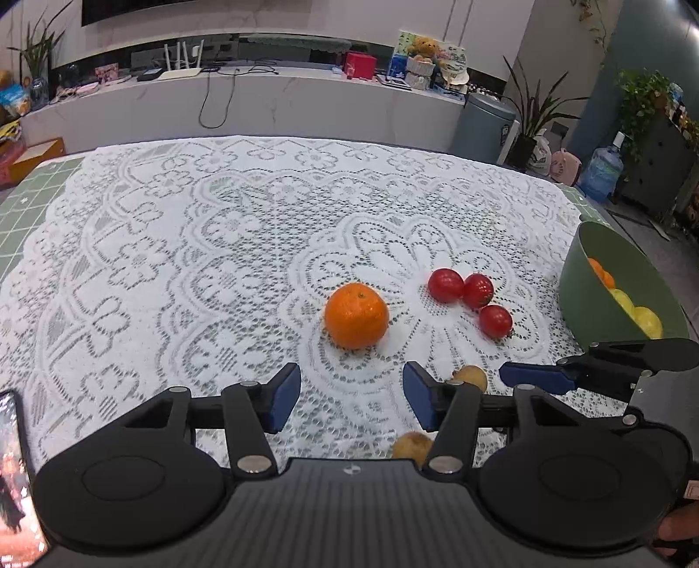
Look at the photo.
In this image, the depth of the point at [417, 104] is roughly 54.5 inches.
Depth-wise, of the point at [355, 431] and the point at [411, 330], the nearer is the point at [355, 431].
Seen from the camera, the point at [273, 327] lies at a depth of 9.3 inches.
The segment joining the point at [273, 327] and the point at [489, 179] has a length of 18.0 inches.
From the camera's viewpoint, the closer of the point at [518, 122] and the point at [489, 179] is the point at [489, 179].
